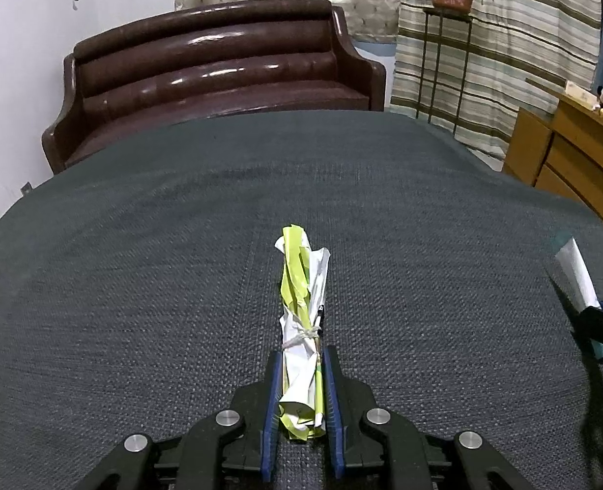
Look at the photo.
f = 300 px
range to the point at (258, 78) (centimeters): 164.5
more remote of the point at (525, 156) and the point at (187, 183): point at (525, 156)
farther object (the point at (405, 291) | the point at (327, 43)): point at (327, 43)
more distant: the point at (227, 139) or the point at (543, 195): point at (227, 139)
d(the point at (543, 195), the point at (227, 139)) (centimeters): 38.1
